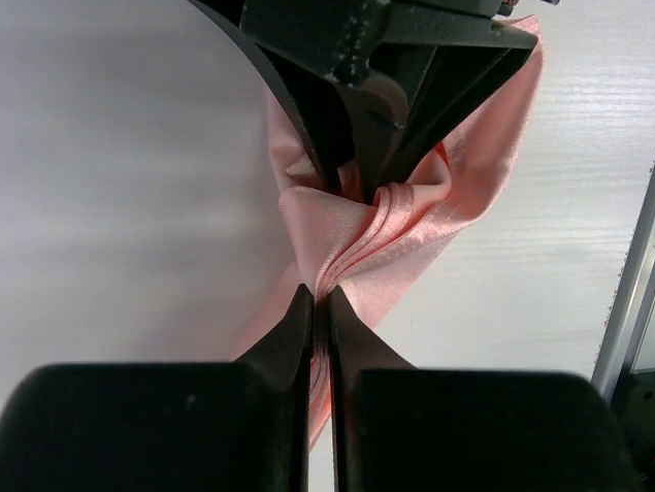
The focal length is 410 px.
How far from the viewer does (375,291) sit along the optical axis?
0.167 m

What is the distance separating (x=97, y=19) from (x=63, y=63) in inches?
0.81

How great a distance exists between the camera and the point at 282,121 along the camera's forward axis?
6.37 inches

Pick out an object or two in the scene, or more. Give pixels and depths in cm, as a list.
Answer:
- napkin (411, 246): 15.8 cm

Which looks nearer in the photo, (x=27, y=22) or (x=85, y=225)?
(x=27, y=22)

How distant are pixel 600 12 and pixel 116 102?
21.2cm

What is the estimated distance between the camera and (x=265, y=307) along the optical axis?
195 mm

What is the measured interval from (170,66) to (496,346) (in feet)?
0.711

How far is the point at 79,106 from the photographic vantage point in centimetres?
15.4

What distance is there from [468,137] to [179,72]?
4.66 inches

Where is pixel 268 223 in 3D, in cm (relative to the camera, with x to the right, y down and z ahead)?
(-2.7, -1.0, 18.3)

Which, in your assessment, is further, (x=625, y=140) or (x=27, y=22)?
(x=625, y=140)

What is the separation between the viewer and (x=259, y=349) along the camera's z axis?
90 millimetres

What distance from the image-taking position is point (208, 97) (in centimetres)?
16.2

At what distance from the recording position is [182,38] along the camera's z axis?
15.3cm

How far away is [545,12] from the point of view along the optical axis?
17.5 centimetres

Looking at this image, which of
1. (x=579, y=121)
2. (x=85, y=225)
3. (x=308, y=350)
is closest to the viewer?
(x=308, y=350)

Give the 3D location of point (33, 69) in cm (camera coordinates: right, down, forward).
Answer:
(-10.8, -6.5, 14.8)
